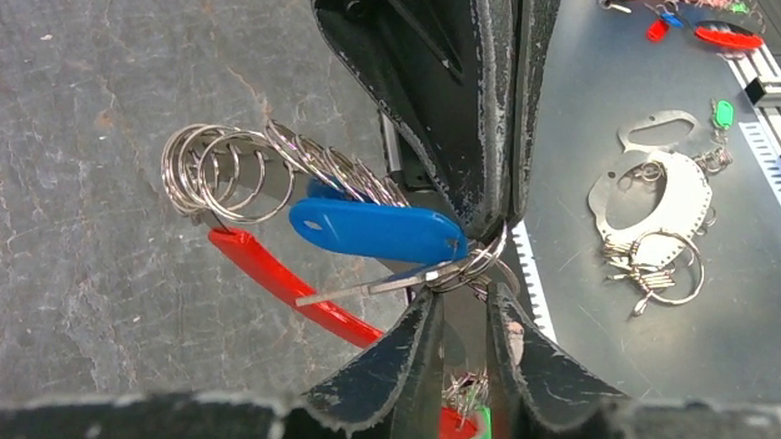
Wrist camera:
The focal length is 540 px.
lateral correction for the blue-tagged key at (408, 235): left
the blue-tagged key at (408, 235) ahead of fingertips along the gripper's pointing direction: 0.008 meters
